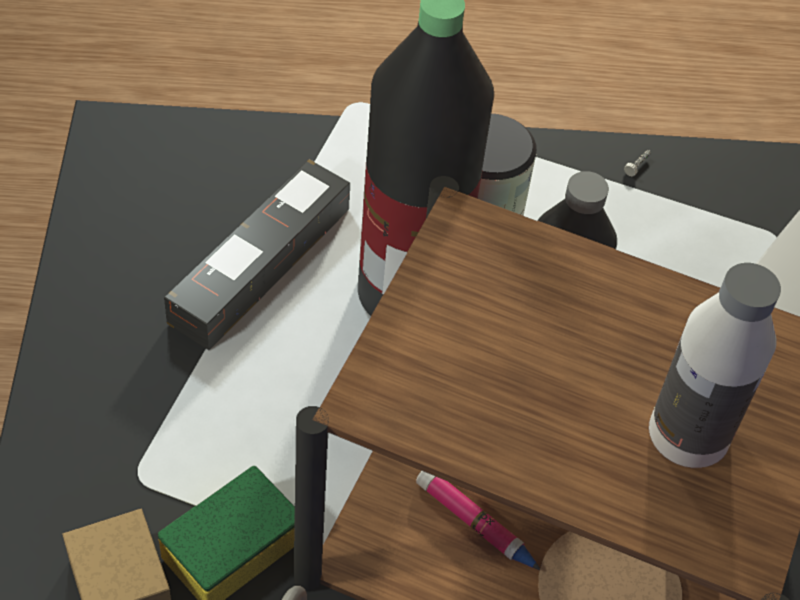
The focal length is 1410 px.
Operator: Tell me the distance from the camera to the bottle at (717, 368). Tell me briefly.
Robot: Maybe 77.1 centimetres.
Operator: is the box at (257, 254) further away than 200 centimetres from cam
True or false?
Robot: False
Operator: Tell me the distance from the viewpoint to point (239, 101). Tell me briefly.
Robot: The depth is 245.1 centimetres.
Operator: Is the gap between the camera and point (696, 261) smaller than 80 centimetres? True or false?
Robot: False
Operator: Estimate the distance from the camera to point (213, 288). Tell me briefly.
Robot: It's about 112.9 centimetres away.
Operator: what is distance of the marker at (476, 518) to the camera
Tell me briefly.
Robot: Maybe 103.5 centimetres.
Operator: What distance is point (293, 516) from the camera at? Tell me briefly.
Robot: Point (293, 516) sits about 101.0 centimetres away.
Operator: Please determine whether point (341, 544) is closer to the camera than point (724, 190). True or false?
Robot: True
